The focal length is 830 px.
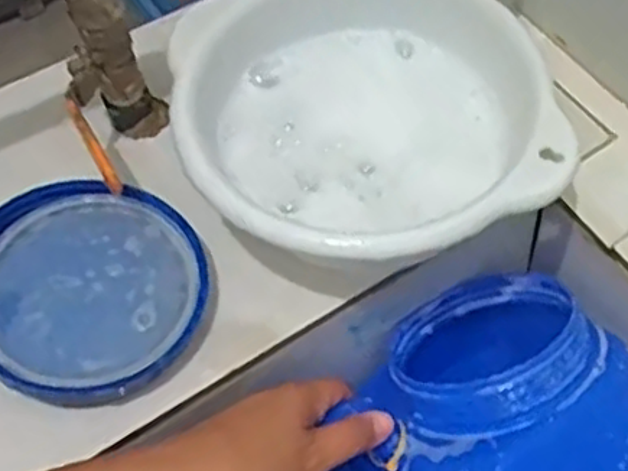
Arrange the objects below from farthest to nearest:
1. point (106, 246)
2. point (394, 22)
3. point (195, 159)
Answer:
1. point (394, 22)
2. point (106, 246)
3. point (195, 159)

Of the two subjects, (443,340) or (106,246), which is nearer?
(106,246)

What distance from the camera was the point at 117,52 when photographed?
0.494 m

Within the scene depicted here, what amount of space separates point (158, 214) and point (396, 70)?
17.2cm

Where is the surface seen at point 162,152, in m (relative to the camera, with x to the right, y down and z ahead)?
(-0.098, -0.055, 0.553)

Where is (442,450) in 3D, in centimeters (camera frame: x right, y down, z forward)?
(6.9, 11.4, 44.6)

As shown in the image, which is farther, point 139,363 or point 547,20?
point 547,20

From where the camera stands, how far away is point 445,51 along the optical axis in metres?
0.519

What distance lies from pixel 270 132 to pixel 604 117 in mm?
219

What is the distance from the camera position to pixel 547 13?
57.3 centimetres

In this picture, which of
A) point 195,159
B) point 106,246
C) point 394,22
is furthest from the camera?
point 394,22

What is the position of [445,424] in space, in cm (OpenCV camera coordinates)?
(7.3, 10.4, 46.0)

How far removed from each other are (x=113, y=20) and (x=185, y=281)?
0.153 metres

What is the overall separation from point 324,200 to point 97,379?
0.151 m

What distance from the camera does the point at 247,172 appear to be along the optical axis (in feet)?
1.572

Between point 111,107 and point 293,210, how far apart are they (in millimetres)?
155

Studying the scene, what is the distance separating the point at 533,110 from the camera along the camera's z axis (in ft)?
1.446

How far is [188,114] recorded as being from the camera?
1.482ft

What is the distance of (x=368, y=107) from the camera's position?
0.509 m

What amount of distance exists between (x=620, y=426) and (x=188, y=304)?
241 mm

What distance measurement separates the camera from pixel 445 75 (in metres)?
0.510

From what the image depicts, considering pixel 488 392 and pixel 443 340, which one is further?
pixel 443 340

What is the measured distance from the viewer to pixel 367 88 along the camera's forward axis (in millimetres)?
518
